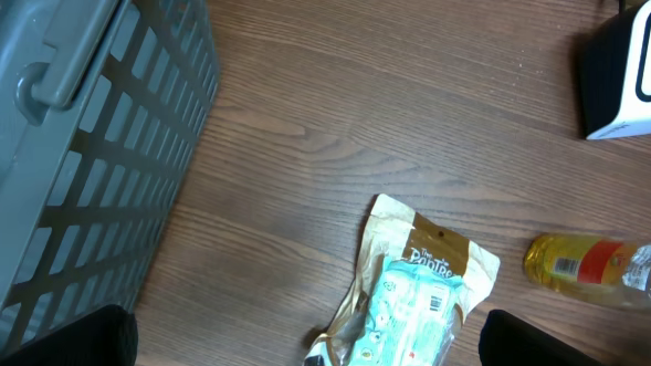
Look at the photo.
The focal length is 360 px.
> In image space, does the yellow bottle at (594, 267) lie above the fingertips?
Yes.
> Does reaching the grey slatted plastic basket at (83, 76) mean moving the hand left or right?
Left for the grey slatted plastic basket at (83, 76).
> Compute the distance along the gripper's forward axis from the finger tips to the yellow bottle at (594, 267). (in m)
It's 0.184 meters.
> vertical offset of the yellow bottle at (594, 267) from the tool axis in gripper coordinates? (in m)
Shift 0.118 meters down.
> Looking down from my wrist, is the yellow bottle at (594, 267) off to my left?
No.
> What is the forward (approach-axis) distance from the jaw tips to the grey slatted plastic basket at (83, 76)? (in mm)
The grey slatted plastic basket at (83, 76): 76 millimeters.
